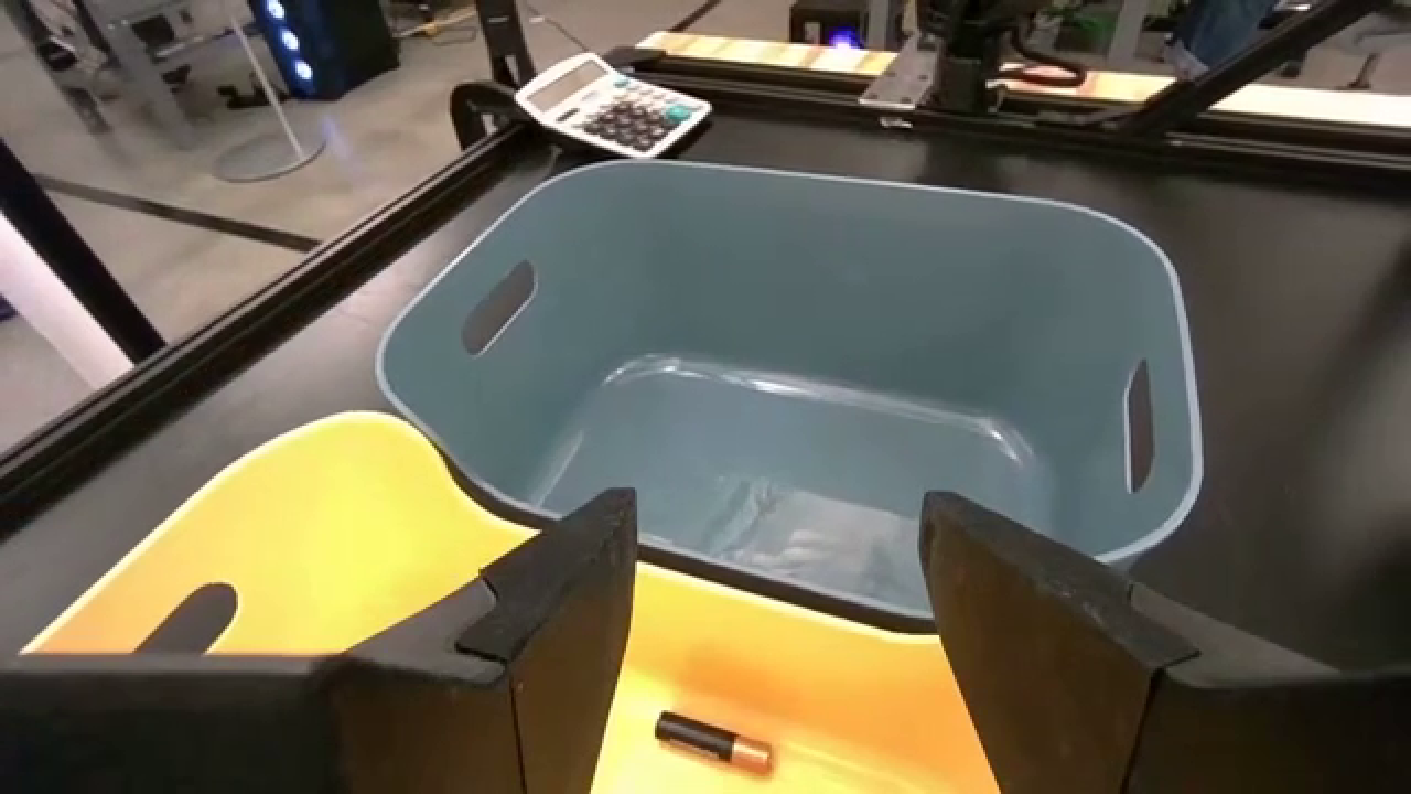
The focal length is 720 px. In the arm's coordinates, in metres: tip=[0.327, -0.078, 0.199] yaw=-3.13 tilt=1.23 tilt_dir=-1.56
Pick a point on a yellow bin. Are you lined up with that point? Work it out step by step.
Yellow bin: at (821, 684)
Spot straight below the gripper: below the image
Gap right in the image ~ 0.023 m
Gap up in the image ~ 0.052 m
Image right, in the arm's axes = (cos(yaw), sin(yaw)) = (cos(-3.13), sin(-3.13)) = (-1.000, -0.012)
Image up, in the arm's axes = (-sin(yaw), cos(yaw)) = (0.012, -1.000)
Move = gap right * image right + gap up * image up = 0.023 * (-1.000, -0.012) + 0.052 * (0.012, -1.000) = (-0.022, -0.052) m
New position = tip + move = (0.327, -0.078) + (-0.022, -0.052) = (0.305, -0.130) m
Length of the move = sqrt((-0.022)**2 + (-0.052)**2) = 0.056 m
Lined up (within 0.02 m)? 0.056 >= 0.02, so no
